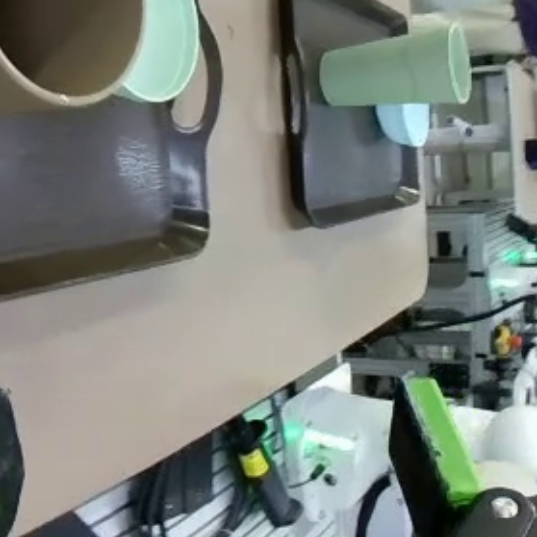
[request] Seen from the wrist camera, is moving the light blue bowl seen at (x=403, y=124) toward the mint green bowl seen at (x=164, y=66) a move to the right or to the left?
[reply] left
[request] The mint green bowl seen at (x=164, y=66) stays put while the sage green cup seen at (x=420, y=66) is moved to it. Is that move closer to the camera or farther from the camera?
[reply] closer
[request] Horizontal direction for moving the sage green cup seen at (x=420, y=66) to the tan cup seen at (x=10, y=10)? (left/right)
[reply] left
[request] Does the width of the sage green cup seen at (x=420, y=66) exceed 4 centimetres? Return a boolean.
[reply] true
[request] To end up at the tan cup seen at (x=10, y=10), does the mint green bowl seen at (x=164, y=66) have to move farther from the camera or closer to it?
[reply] closer
